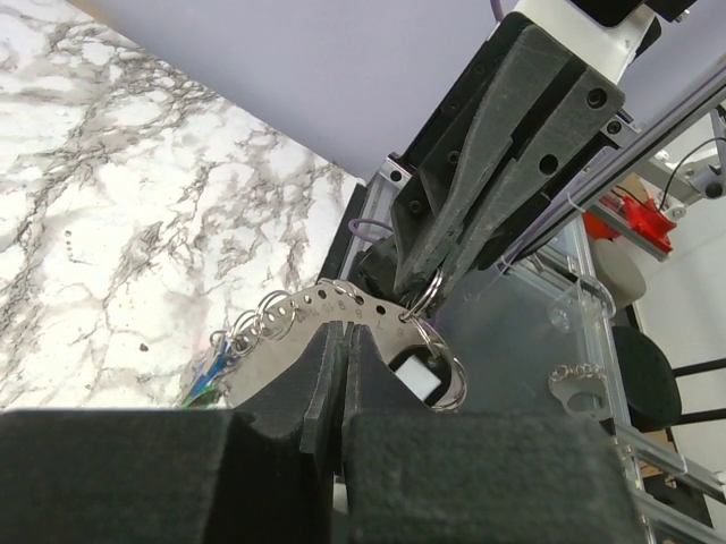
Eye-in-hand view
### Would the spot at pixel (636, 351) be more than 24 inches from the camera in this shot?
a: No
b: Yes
b

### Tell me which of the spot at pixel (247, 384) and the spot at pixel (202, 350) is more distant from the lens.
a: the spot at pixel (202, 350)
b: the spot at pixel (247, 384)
a

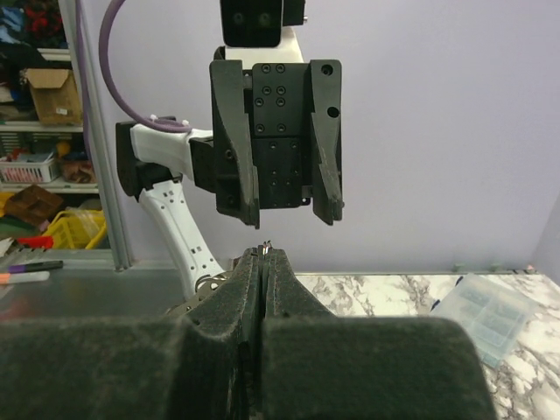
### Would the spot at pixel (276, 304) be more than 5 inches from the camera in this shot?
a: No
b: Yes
a

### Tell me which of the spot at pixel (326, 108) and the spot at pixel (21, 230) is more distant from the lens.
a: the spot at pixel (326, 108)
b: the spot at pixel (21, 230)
b

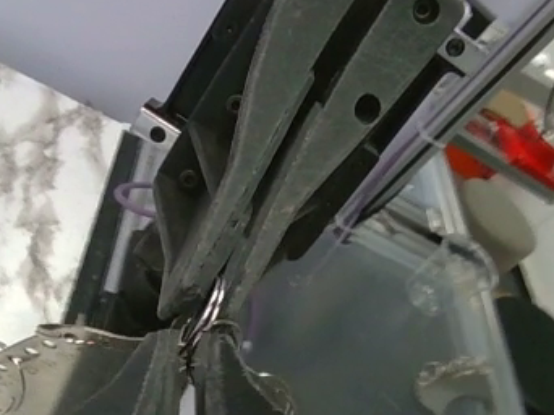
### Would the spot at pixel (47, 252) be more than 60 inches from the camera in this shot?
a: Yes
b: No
b

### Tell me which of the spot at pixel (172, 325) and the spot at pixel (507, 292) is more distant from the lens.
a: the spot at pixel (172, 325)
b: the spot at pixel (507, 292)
b

